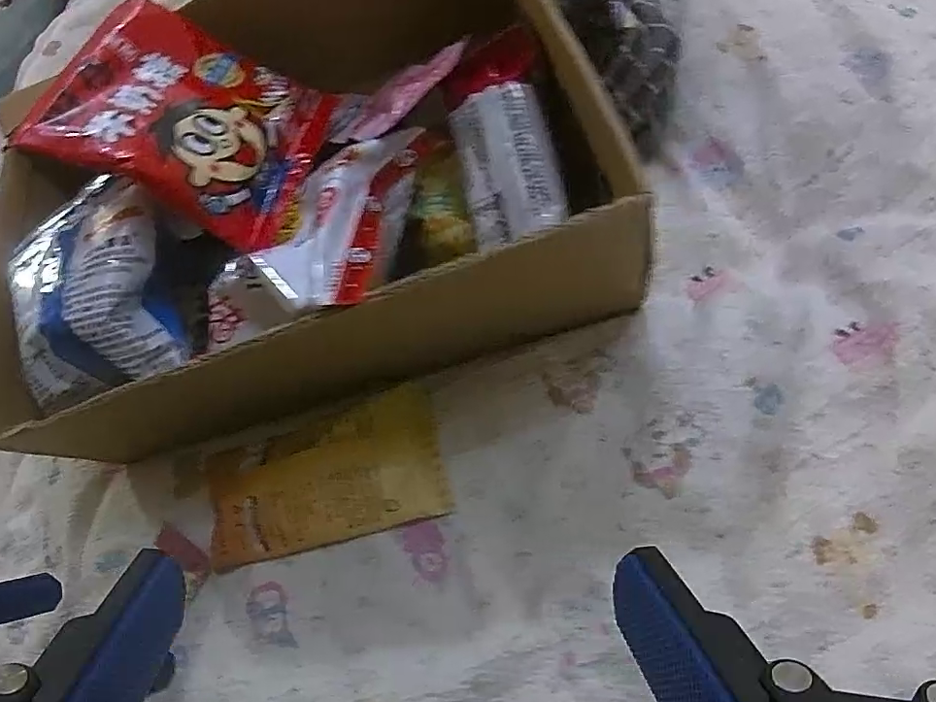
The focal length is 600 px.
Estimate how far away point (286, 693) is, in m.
0.202
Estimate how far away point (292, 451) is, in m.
0.242
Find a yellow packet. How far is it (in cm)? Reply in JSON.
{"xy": [365, 468], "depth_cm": 22.6}
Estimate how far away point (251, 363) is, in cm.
19.1
